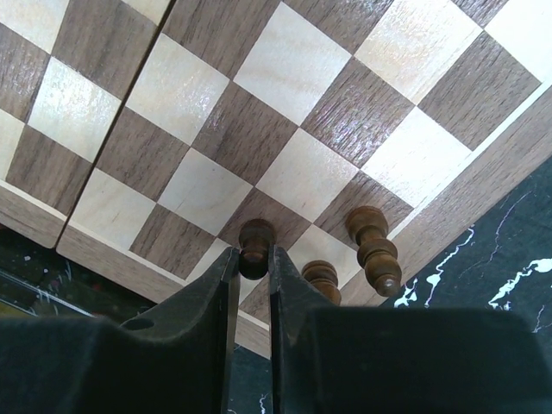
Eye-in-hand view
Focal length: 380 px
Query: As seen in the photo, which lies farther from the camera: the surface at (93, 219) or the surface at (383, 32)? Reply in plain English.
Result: Probably the surface at (93, 219).
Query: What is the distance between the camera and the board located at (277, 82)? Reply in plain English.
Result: Approximately 133 mm.
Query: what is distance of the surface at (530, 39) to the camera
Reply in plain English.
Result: 123 mm, roughly.
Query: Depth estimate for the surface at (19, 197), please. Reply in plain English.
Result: Its depth is about 160 mm.
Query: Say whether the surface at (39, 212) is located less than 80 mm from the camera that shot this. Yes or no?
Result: No.
